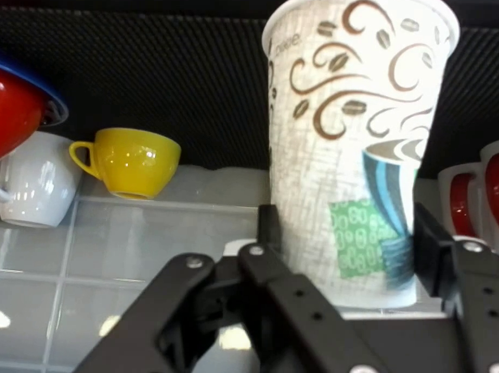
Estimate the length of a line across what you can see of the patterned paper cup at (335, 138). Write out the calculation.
Real span ≈ 5.9 cm
Edges: (269, 128), (423, 153)
Span in the image = √((423 − 269)² + (153 − 128)²) = 156 px
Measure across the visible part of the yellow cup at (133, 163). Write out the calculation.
Real span ≈ 11.5 cm
Edges: (69, 151), (174, 172)
Span in the image = √((174 − 69)² + (172 − 151)²) = 107 px
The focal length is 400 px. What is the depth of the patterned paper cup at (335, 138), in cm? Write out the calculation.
Depth = focal length × real span / span in the image = 400 × 5.9 / 156 = 15.1 cm
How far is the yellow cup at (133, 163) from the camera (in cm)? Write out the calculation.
Depth = focal length × real span / span in the image = 400 × 11.5 / 107 = 43.0 cm
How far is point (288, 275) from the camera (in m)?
0.10
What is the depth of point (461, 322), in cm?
8.8
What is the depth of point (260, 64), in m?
0.26
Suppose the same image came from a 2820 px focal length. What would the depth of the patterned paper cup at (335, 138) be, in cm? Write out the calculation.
Depth = focal length × real span / span in the image = 2820 × 5.9 / 156 = 106.7 cm
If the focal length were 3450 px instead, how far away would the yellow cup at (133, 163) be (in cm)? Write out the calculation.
Depth = focal length × real span / span in the image = 3450 × 11.5 / 107 = 370.8 cm
